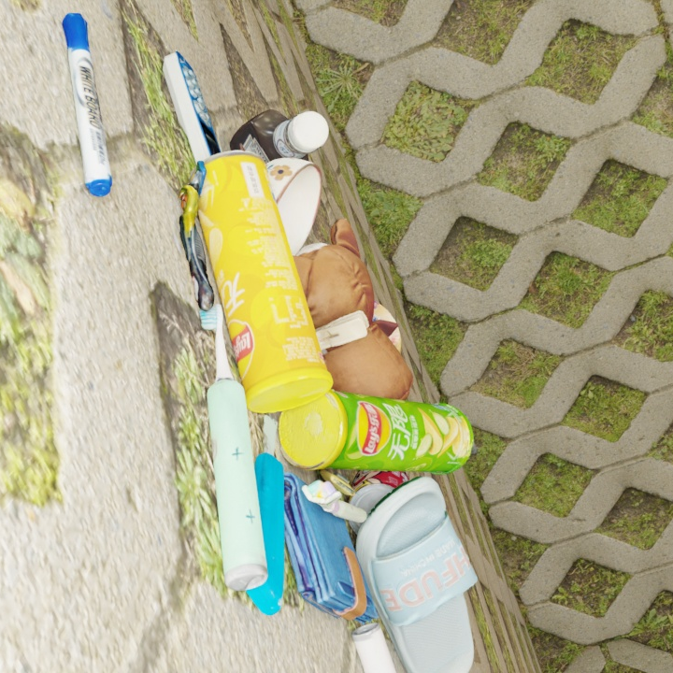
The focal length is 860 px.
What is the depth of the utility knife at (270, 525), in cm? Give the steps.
Edge pixels: (275, 418), (264, 613)
True span across the view ≈ 13.9 cm
Apparent span = sqrt((275 - 264)^2 + (613 - 418)^2) = 195 px
Distance from the camera = focal length * true span / apparent span = 860 * 13.9 / 195 = 61.3 cm
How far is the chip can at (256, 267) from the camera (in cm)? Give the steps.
Edge pixels: (217, 154), (296, 407)
True span across the view ≈ 21.9 cm
Apparent span = sqrt((296 - 217)^2 + (407 - 154)^2) = 265 px
Distance from the camera = focal length * true span / apparent span = 860 * 21.9 / 265 = 71.1 cm
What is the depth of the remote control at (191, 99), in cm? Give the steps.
Edge pixels: (171, 53), (206, 160)
True span across the view ≈ 10.5 cm
Apparent span = sqrt((206 - 171)^2 + (160 - 53)^2) = 113 px
Distance from the camera = focal length * true span / apparent span = 860 * 10.5 / 113 = 79.9 cm
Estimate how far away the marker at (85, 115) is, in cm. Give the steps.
Edge pixels: (73, 12), (101, 196)
True span across the view ≈ 11.8 cm
Apparent span = sqrt((101 - 73)^2 + (196 - 12)^2) = 186 px
Distance from the camera = focal length * true span / apparent span = 860 * 11.8 / 186 = 54.6 cm
